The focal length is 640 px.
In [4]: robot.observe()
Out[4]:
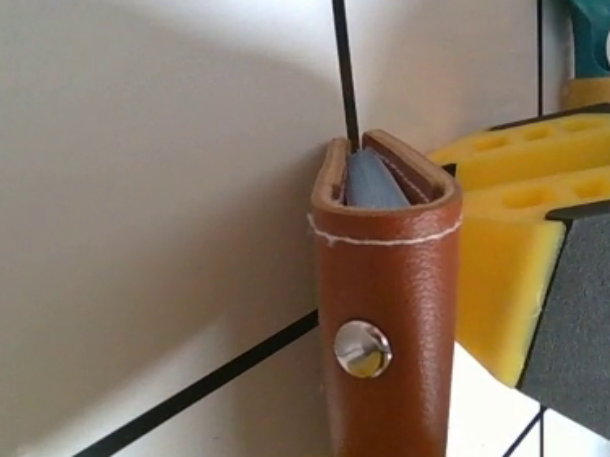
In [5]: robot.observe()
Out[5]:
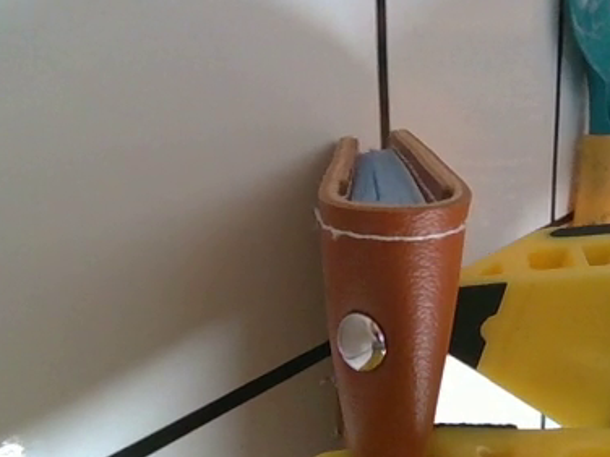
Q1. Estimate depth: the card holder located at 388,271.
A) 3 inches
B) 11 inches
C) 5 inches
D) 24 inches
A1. A)

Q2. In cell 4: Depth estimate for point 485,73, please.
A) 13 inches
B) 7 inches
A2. B)

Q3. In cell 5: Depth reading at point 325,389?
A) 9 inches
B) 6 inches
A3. B)

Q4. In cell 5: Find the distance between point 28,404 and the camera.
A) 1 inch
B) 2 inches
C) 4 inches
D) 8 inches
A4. C)

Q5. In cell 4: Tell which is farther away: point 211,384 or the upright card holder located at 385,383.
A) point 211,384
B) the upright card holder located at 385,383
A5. A)

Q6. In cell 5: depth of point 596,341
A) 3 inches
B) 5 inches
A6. B)

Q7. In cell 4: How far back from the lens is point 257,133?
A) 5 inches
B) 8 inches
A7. A)

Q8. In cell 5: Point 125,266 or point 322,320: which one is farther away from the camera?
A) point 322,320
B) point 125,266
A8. A)

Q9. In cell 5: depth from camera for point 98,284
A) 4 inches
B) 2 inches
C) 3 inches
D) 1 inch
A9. A)

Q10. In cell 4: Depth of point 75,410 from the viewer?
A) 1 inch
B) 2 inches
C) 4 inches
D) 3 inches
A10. C)

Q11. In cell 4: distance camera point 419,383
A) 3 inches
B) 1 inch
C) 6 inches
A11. A)

